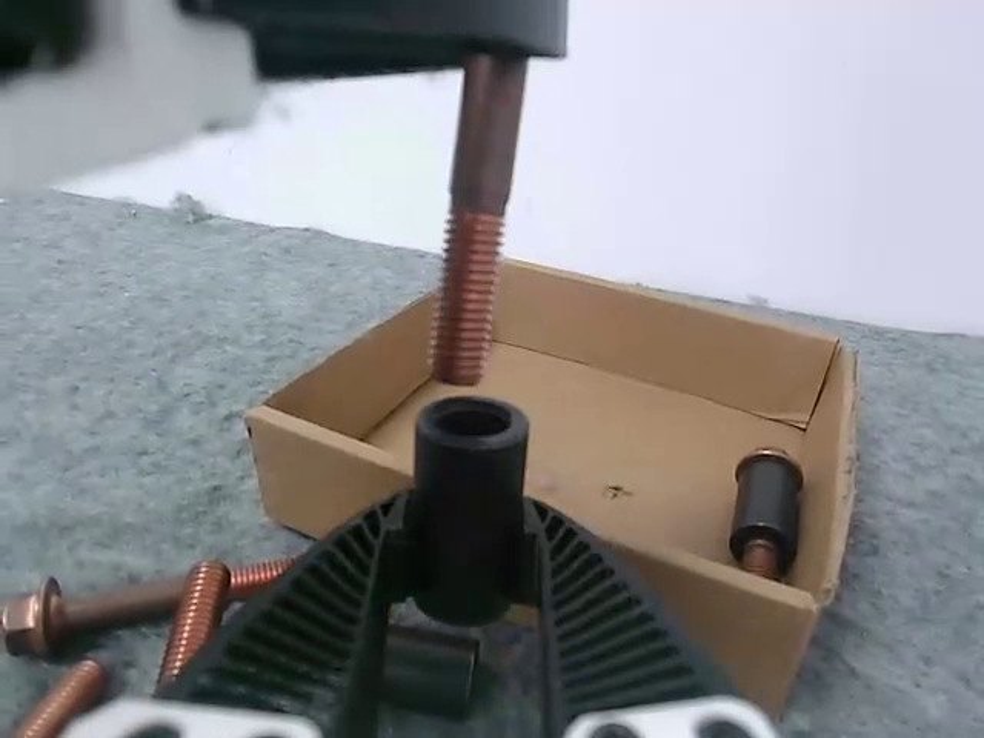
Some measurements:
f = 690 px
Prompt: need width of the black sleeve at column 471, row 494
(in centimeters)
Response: Roughly 1.9 centimeters.

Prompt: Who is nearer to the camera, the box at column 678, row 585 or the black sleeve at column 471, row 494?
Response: The black sleeve.

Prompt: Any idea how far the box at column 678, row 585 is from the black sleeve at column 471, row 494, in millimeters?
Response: Roughly 68 millimeters.

